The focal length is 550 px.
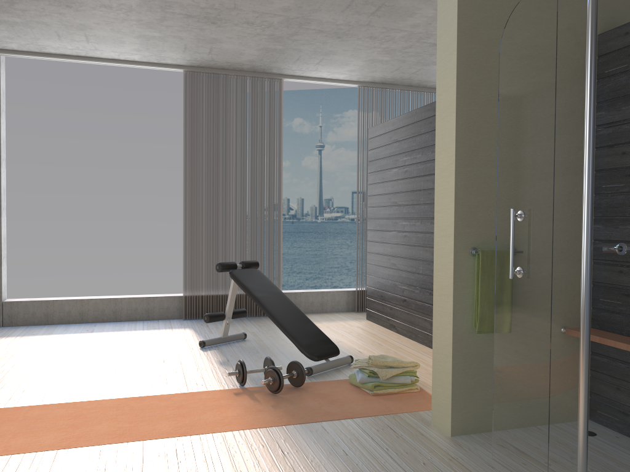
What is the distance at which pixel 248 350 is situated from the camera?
4.63 metres

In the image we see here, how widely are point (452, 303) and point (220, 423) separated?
1.40 metres

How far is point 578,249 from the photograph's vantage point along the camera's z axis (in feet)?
6.62

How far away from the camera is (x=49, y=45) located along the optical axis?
17.1ft

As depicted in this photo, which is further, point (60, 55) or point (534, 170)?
point (60, 55)

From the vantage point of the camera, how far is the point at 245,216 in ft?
20.2

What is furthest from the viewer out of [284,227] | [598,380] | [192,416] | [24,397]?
[284,227]

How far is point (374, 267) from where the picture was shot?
5.92 metres

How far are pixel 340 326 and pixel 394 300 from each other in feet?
2.23

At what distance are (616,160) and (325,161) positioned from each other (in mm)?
34223

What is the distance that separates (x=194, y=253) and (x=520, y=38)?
14.5ft

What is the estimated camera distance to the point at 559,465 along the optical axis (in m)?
2.11

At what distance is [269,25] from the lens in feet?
15.2

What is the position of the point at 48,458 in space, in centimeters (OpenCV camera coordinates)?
(-123, 103, 252)

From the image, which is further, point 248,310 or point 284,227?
point 284,227

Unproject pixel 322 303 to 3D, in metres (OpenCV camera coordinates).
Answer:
(0.09, 0.81, 6.55)

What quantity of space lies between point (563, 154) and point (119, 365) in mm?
3408

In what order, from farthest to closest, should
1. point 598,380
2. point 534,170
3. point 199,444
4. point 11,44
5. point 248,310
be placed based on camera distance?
point 248,310 → point 11,44 → point 199,444 → point 534,170 → point 598,380

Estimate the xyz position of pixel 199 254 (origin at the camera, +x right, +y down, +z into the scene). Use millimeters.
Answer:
(-1274, 207, 6027)

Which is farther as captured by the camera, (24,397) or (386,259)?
(386,259)

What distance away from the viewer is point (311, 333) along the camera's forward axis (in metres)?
4.21

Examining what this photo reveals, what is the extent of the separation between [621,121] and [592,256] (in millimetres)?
508

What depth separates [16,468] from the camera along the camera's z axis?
7.92ft
